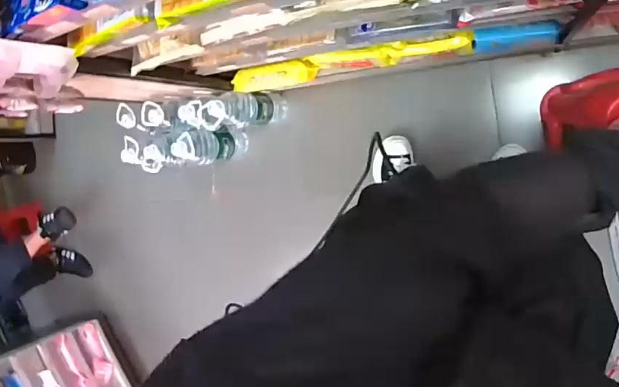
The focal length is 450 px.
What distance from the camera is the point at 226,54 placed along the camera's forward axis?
1.014 m

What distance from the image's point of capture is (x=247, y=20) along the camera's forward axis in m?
0.749

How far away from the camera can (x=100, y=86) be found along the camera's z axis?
1.330m

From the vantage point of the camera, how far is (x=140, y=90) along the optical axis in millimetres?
1292

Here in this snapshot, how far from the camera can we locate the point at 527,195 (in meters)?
0.288

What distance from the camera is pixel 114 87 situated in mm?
1329
